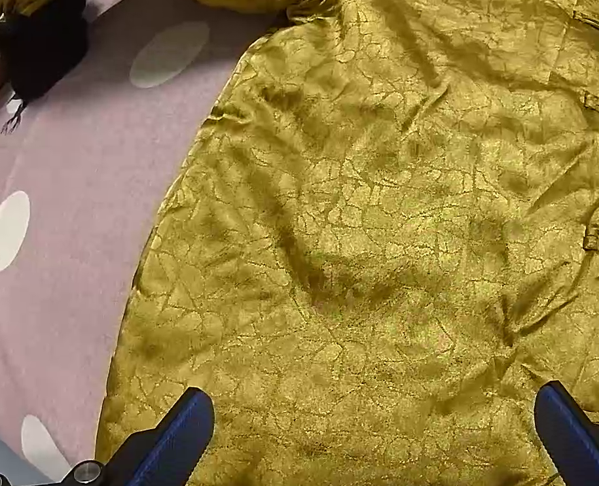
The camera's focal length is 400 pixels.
| camera range to the spot at pixel (247, 230) (cm) | 20.0 |
| camera range to the spot at pixel (284, 14) (cm) | 24.8 |
| estimated 3D distance, the spot at pixel (64, 200) to the spot at pixel (289, 241) (cm) | 19.6 |
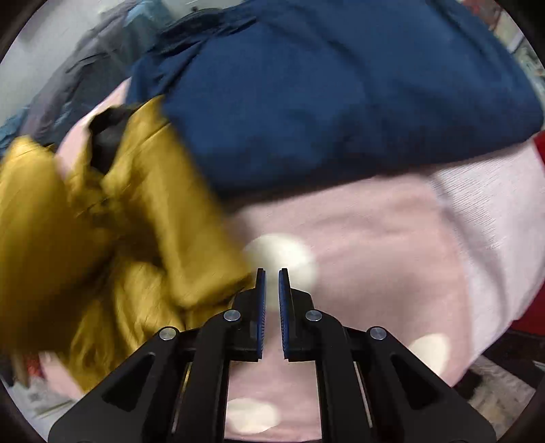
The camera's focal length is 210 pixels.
| camera range to the spot at pixel (435, 152) (cm) | 12.4 |
| camera range to the spot at pixel (289, 295) (cm) | 9.3 |
| estimated 3D distance, the spot at pixel (289, 295) to the spot at pixel (394, 158) (cm) | 12.9 |
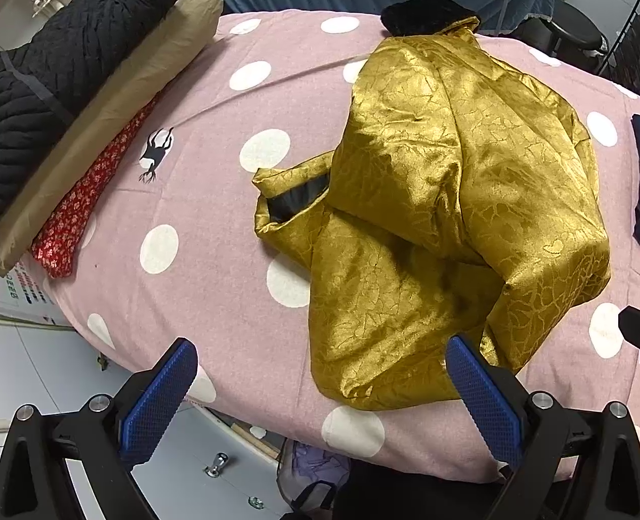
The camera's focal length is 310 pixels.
| camera range to the spot at pixel (146, 205) (cm) | 48.3 |
| camera range to the spot at pixel (112, 95) (cm) | 38.5 |
| estimated 3D distance, the spot at pixel (146, 205) to the spot at pixel (248, 345) (cm) | 30.9 |
